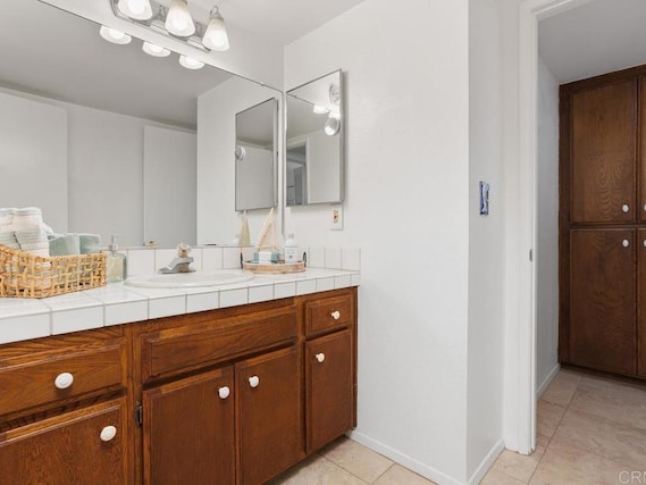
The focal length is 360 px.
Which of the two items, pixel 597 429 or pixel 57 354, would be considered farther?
pixel 597 429

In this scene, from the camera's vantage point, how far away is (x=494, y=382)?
1.66m

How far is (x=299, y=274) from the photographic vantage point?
162cm

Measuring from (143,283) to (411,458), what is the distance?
1.32 metres

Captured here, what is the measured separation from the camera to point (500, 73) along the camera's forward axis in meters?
1.67

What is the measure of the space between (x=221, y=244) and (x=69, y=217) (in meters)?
0.69

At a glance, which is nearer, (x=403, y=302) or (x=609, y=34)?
(x=403, y=302)

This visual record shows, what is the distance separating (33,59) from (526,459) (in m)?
2.60

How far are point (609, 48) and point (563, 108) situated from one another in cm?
53

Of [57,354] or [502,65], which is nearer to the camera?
[57,354]

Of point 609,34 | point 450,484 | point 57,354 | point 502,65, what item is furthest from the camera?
point 609,34

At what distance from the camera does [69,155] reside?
1347 mm

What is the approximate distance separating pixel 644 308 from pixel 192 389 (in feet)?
9.35

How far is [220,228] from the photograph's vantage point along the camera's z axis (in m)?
1.87

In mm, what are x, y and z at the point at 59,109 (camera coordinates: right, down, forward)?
(-998, -503, 1333)

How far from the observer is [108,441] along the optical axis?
3.02 feet

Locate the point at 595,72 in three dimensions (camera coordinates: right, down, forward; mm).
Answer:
(1888, -1181, 2536)

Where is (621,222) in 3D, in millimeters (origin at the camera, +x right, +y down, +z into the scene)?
(2041, -139, 2507)

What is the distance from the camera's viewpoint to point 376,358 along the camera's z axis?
1676 millimetres

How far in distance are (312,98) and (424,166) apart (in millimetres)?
782

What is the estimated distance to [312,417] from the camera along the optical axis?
1.49m

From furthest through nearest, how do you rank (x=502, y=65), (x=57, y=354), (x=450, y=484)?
(x=502, y=65)
(x=450, y=484)
(x=57, y=354)

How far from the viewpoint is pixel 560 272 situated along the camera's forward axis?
109 inches
